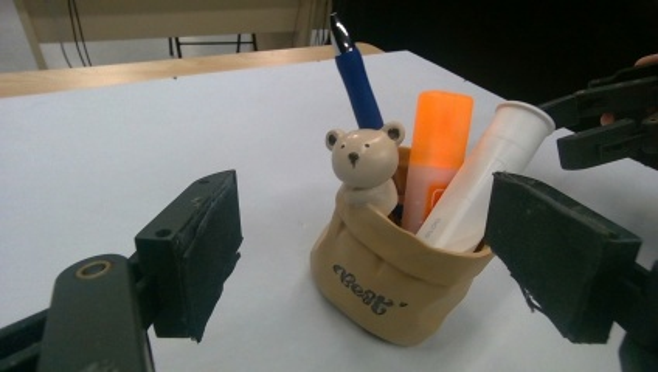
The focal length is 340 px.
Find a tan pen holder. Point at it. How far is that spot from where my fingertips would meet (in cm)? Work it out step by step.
Where the fingertips would meet: pixel (358, 192), depth ≈ 11.2 cm
Tan pen holder: pixel (393, 281), depth ≈ 14.8 cm
Ahead = object depth - fingertip depth = 14.8 - 11.2 = 3.6 cm
Right of the fingertips ≈ 1.8 cm
Down from the fingertips ≈ 4.0 cm
Total distance = √(ahead² + right² + down²) = √(3.6² + 1.8² + 4.0²) = 5.7 cm
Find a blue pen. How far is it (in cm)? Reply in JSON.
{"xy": [348, 55], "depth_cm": 14.2}
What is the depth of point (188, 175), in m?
0.253
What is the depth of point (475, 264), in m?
0.133
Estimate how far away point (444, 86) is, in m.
0.492
